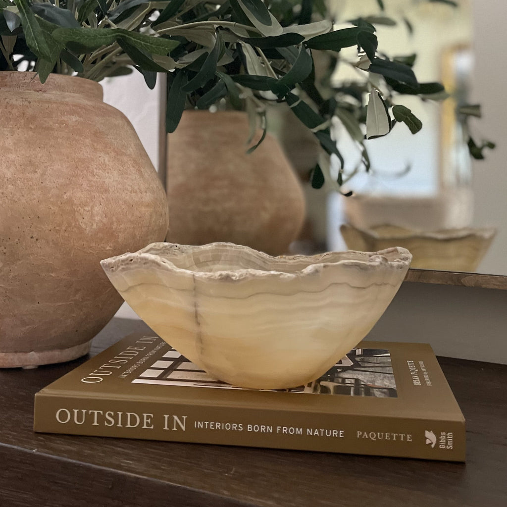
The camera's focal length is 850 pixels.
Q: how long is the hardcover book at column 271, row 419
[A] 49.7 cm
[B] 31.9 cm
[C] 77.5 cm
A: B
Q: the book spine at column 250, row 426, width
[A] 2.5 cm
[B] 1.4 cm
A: A
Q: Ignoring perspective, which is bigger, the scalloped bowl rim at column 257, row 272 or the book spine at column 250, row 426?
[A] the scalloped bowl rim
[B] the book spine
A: B
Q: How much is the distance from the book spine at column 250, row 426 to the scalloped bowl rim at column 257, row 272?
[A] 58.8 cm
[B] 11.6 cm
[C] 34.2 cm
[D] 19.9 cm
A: B
